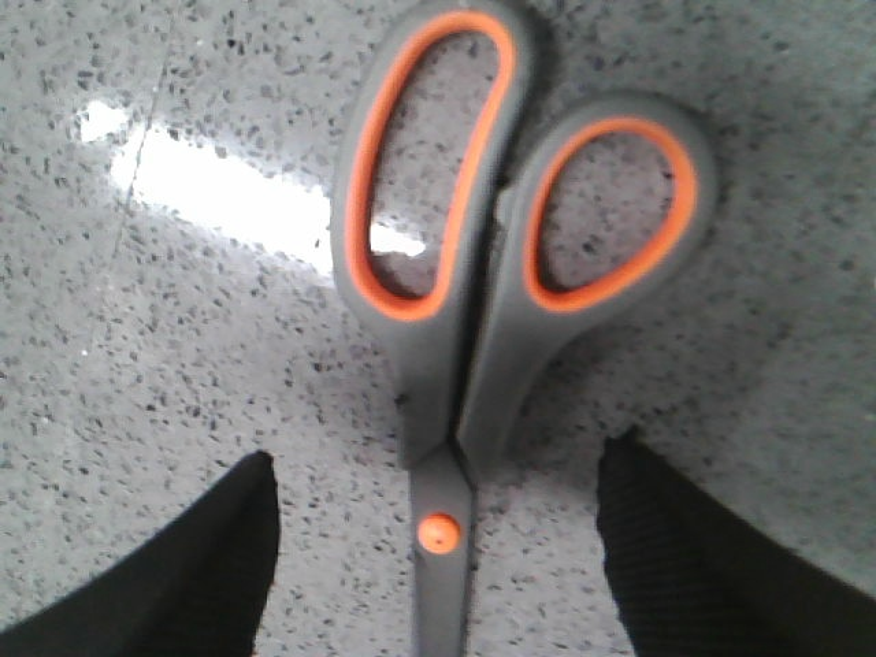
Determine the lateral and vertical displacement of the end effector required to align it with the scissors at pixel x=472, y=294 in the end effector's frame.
0.3 inches to the right and 0.9 inches up should do it.
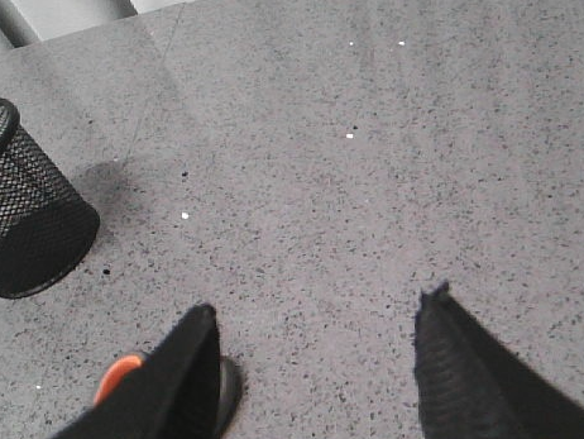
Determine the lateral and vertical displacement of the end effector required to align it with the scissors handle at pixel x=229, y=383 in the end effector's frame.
1.7 inches to the left and 5.1 inches down should do it.
